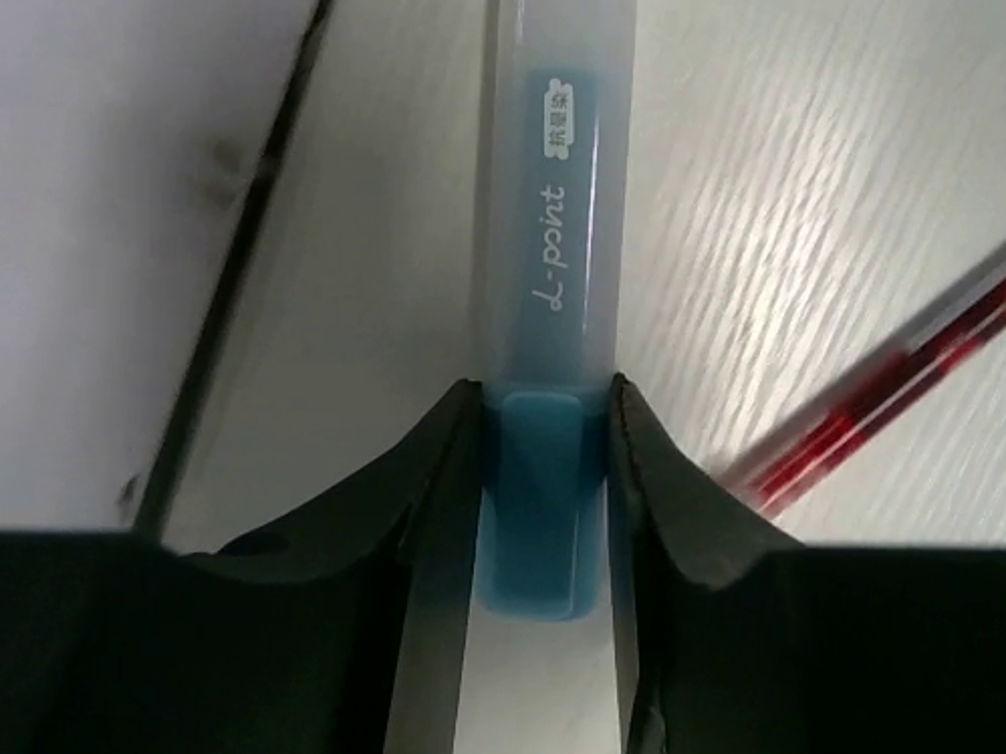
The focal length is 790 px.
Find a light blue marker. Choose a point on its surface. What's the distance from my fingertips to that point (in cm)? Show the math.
Where the fingertips would meet: pixel (547, 400), depth ~ 14.9 cm
Light blue marker: pixel (565, 33), depth ~ 13.1 cm
Ahead = object depth - fingertip depth = 13.1 - 14.9 = -1.8 cm
Right of the fingertips ~ 0.4 cm
Down from the fingertips ~ -6.3 cm
Straight-line distance = sqrt(ahead**2 + right**2 + down**2) = sqrt((-1.8)**2 + 0.4**2 + (-6.3)**2) = 6.6 cm
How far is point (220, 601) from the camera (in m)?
0.043
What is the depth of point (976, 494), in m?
0.160
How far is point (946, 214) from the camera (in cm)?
15.1
